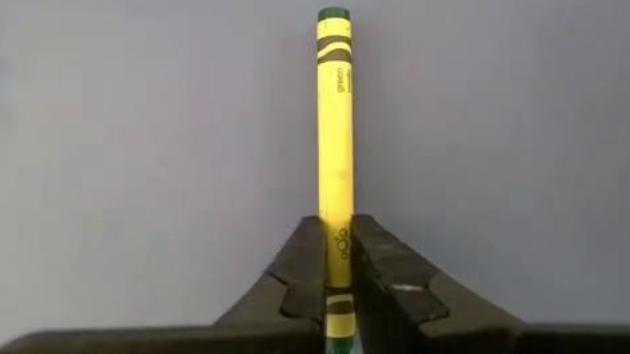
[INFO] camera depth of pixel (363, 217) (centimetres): 10.5
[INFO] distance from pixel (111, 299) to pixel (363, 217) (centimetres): 7.7
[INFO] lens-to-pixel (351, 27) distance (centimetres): 11.9
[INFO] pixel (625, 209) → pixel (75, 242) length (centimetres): 14.7
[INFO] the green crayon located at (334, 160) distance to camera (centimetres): 10.4
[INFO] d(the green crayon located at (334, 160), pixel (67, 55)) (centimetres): 9.2
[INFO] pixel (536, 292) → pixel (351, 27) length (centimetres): 8.2
